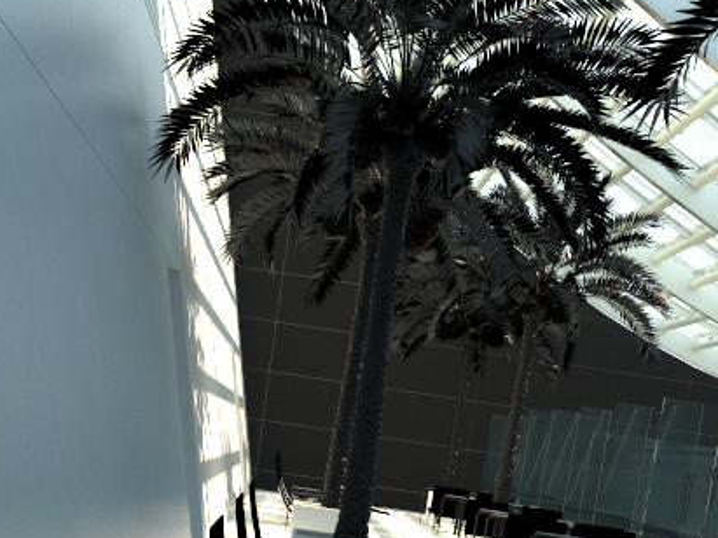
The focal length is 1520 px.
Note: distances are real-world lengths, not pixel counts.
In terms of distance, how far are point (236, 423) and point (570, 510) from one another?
8.99 metres

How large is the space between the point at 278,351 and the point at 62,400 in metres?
31.1

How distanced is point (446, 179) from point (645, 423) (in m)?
10.6

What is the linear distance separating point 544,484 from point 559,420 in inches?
47.2

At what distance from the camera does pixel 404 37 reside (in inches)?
577

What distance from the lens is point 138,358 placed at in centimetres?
1222

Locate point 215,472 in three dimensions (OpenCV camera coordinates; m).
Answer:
(-2.06, 2.87, 21.94)

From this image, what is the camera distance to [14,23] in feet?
25.5

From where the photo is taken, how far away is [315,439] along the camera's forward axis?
38756 mm

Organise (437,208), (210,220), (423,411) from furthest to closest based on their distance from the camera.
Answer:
1. (423,411)
2. (210,220)
3. (437,208)

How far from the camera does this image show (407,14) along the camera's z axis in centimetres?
1414

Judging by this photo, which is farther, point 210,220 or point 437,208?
point 210,220

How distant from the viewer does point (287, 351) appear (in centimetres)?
3897

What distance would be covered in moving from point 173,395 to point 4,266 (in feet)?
29.0

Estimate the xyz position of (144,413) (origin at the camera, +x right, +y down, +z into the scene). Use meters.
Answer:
(-1.71, 1.12, 12.20)

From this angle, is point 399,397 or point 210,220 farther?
point 399,397

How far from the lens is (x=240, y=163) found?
19.3m

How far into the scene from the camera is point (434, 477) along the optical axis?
38.8m

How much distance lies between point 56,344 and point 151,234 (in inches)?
264

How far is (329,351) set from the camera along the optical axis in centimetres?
3900

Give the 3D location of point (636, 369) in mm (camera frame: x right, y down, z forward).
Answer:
(7019, 2519, 39267)

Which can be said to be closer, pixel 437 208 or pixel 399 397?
pixel 437 208

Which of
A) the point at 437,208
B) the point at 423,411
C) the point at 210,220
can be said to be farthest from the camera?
the point at 423,411
